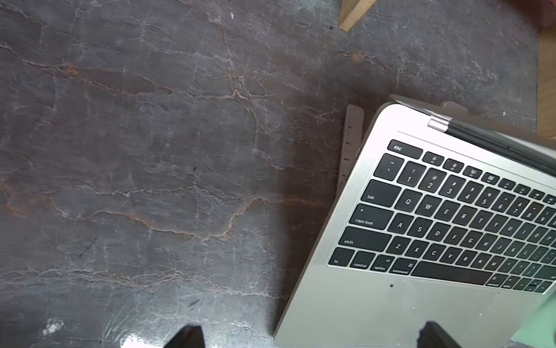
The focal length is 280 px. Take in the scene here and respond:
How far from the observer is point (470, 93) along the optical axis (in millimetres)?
374

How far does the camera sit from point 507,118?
39.6 cm

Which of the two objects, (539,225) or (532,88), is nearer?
(539,225)

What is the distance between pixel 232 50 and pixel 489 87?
1.260 feet

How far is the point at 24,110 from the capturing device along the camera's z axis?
0.719 ft

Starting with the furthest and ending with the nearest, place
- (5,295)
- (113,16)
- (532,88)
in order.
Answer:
(532,88) > (113,16) > (5,295)

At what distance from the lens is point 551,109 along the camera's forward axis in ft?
1.310

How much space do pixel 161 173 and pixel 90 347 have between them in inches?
4.94

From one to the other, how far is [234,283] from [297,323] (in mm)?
62

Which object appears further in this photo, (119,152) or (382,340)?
(382,340)

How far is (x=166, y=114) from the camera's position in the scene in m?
0.247

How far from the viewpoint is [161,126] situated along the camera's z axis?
244 mm

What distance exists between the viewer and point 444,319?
257 mm

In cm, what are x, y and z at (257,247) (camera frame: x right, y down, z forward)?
(-1.7, 6.3, 25.5)

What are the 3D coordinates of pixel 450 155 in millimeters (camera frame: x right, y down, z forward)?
(116, -11, 174)

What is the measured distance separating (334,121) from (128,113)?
0.190 m

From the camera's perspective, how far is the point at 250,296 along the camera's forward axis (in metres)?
0.248
